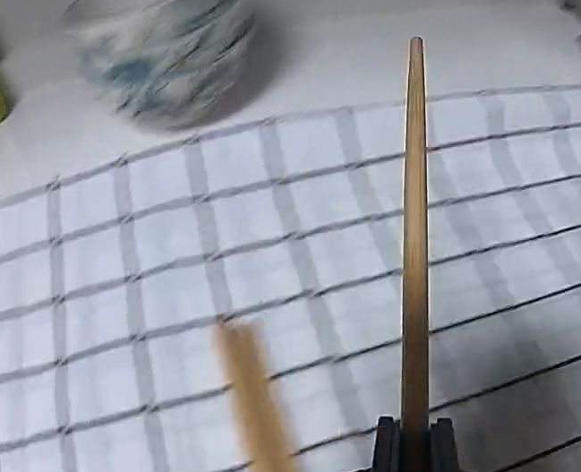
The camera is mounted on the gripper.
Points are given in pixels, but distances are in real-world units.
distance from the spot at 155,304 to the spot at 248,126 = 12 centimetres
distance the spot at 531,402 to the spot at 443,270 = 9 centimetres
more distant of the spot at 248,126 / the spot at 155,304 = the spot at 248,126
